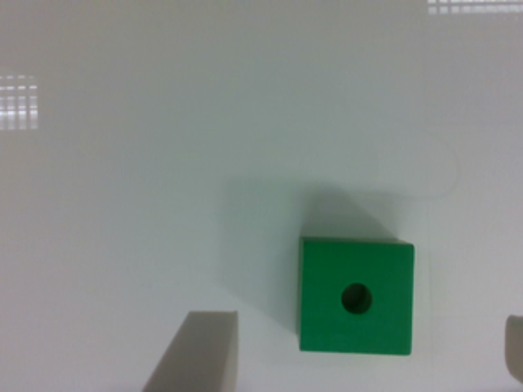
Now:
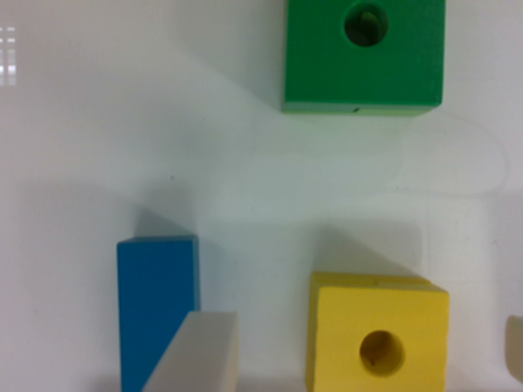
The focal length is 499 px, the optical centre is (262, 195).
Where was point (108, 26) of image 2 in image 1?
[171, 275]
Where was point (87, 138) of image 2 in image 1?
[155, 355]
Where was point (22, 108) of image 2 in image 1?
[108, 335]
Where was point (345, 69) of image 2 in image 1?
[343, 329]
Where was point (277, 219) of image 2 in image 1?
out of view
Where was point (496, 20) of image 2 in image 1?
[454, 269]
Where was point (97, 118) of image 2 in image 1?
[162, 341]
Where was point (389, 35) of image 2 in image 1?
[373, 306]
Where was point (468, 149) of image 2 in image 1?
[434, 364]
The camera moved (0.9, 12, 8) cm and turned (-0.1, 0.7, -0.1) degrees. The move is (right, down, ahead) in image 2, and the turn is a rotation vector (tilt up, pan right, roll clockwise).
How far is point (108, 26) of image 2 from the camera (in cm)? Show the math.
In image 1: (171, 275)
Lens distortion: small
Without the rotation = (171, 275) rotated by (0.1, -0.7, 0.1) degrees = (165, 274)
Shift in y = 274 - 26 = 248 px
Pixels from centre = 274 - 195 = 79 px
Depth = (focal length * move down - pixels from centre * move ahead) / shift = (499 * 12 - 79 * 8) / 248 = (5988 - 632) / 248 = 5356 / 248 = 21.6 cm
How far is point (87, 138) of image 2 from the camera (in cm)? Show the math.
In image 1: (155, 355)
Lens distortion: small
Without the rotation = (155, 355) rotated by (0.1, -0.7, 0.1) degrees = (148, 354)
Shift in y = 354 - 138 = 216 px
Pixels from centre = 354 - 195 = 159 px
Depth = (focal length * move down - pixels from centre * move ahead) / shift = (499 * 12 - 159 * 8) / 216 = (5988 - 1272) / 216 = 4716 / 216 = 21.8 cm
